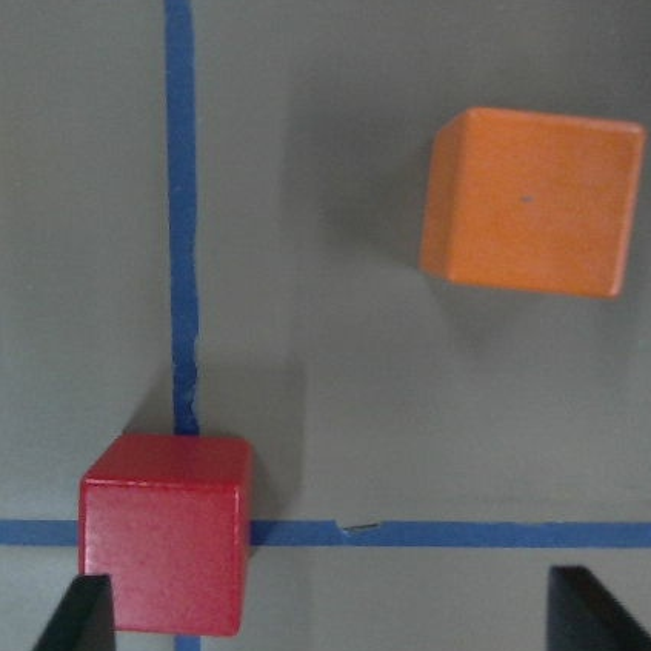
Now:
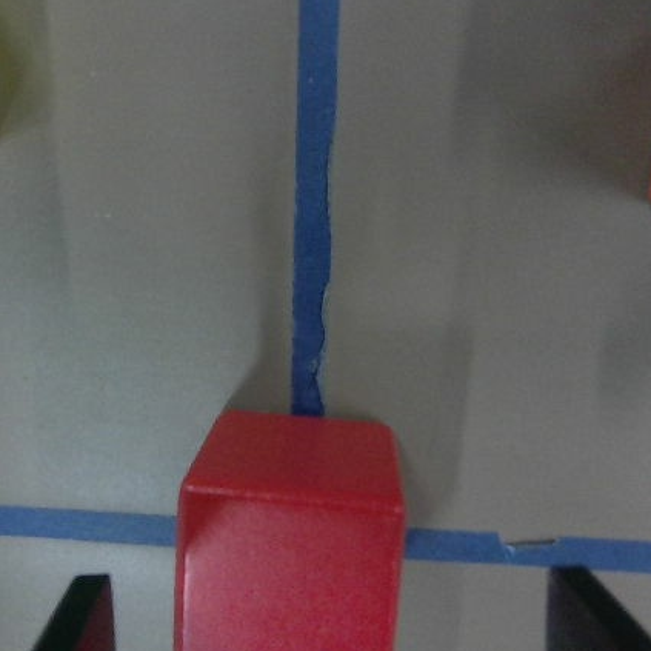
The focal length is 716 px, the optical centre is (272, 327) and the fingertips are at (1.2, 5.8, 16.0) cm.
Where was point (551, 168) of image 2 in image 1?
[351, 249]
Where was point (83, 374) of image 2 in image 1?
[11, 410]
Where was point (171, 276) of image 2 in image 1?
[78, 332]
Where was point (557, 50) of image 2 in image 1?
[348, 167]
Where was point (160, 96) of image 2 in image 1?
[67, 199]
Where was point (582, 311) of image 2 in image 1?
[381, 350]
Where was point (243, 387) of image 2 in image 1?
[137, 415]
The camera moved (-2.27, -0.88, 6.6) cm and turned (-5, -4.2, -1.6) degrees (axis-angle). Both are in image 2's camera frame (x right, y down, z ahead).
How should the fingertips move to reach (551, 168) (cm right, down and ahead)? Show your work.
Match in image 1: (351, 249)
Lens distortion: small
Corrected for the turn = (351, 249) rotated by (5, 4.2, 1.6) degrees = (409, 187)
Shift in x = 409 - 551 = -142 px
Pixels from centre = 409 - 272 = 137 px
Depth = (focal length * move right - pixels from centre * move ahead) / shift = (716 * (-2.27) - 137 * 6.6) / (-142) = (-1625.32 - 904.2) / (-142) = -2529.52 / (-142) = 17.8 cm
Right of the camera = (x - centre x) * depth / focal length = (551 - 272) * 17.8 / 716 = 6.9 cm
Down from the camera = (y - centre y) * depth / focal length = (168 - 327) * 17.8 / 716 = -4.0 cm
Offset = (right, down, depth) - fingertips = (6.9, -4.0, 17.8) - (1.2, 5.8, 16.0) = (5.7, -9.8, 1.8) cm
Between the fingers? no
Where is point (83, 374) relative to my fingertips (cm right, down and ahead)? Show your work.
Match in image 1: (11, 410)
Lens distortion: small
Corrected for the turn = (11, 410) rotated by (5, 4.2, 1.6) degrees = (69, 340)
Shift in y = 340 - 374 = -34 px
Pixels from centre = 340 - 327 = 13 px
Depth = (focal length * move down - pixels from centre * move ahead) / shift = (716 * (-0.88) - 13 * 6.6) / (-34) = (-630.08 - 85.8) / (-34) = -715.88 / (-34) = 21.1 cm
Right of the camera = (x - centre x) * depth / focal length = (83 - 272) * 21.1 / 716 = -5.6 cm
Down from the camera = (y - centre y) * depth / focal length = (374 - 327) * 21.1 / 716 = 1.4 cm
Offset = (right, down, depth) - fingertips = (-5.6, 1.4, 21.1) - (1.2, 5.8, 16.0) = (-6.8, -4.4, 5.1) cm
Between the fingers? no
